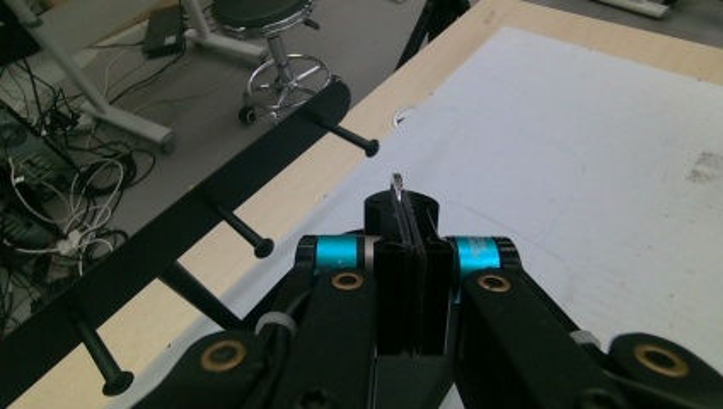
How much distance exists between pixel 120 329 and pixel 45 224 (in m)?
1.183

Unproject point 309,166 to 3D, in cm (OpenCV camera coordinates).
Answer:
(-6.2, -4.6, 43.9)

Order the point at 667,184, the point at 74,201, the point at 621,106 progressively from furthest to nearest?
1. the point at 74,201
2. the point at 621,106
3. the point at 667,184

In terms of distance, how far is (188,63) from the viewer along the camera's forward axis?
1806 mm

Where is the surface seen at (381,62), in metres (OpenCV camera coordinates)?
(0.084, -0.623, 1.615)

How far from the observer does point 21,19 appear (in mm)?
1183

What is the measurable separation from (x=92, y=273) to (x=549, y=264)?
32.8 cm

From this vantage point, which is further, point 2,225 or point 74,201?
point 74,201

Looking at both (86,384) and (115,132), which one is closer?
(86,384)

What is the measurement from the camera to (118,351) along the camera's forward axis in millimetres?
329

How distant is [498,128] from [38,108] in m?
1.942

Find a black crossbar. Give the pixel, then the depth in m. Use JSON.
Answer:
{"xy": [195, 222], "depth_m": 0.165}

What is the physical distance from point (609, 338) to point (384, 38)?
1682 mm

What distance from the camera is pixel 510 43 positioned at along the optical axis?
52.3 cm

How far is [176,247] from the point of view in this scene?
163 millimetres

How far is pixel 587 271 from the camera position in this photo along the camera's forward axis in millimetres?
318

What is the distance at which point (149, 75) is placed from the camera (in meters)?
1.782

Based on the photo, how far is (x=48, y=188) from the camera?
1.279 metres
